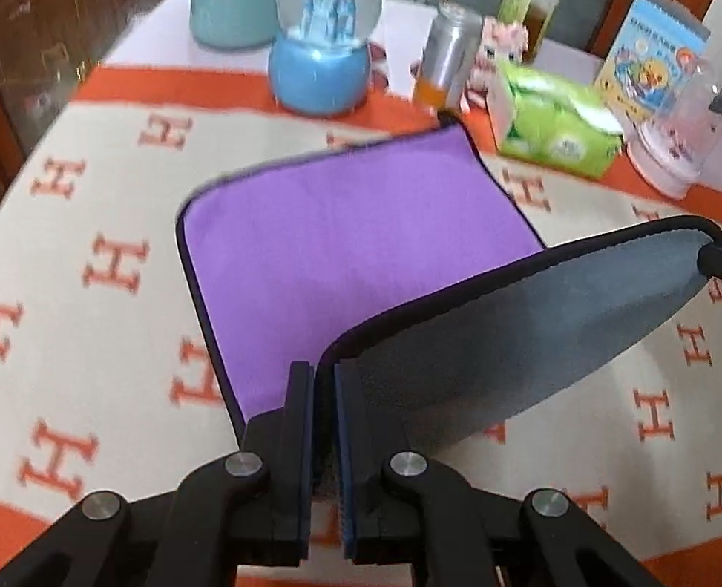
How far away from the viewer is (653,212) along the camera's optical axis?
456 millimetres

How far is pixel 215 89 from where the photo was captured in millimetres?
419

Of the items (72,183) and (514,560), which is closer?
(514,560)

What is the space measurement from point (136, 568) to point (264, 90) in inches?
17.82

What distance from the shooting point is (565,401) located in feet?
1.027

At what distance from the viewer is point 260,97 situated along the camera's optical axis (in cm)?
42.2

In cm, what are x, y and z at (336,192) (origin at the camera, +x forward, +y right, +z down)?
(36.4, -1.9, -8.1)

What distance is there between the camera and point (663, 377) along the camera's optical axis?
34.0 centimetres

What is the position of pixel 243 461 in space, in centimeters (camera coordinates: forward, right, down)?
(7.8, -2.1, 3.1)

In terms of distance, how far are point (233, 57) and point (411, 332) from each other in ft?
1.473

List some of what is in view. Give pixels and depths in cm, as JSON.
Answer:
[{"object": "green tissue pack", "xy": [555, 121], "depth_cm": 40.3}, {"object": "metal can", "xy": [447, 54], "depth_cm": 40.0}, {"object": "towel", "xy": [354, 233], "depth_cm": 34.6}, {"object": "blue snow globe", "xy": [320, 54], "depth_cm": 36.7}]

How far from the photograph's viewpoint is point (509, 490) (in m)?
0.272

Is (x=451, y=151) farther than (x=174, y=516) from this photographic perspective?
Yes

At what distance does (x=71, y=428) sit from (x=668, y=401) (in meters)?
0.461

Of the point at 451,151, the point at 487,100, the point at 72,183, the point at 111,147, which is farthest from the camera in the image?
the point at 487,100

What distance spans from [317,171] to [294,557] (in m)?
0.338

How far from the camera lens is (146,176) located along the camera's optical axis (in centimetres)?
34.6

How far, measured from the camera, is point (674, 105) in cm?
42.9
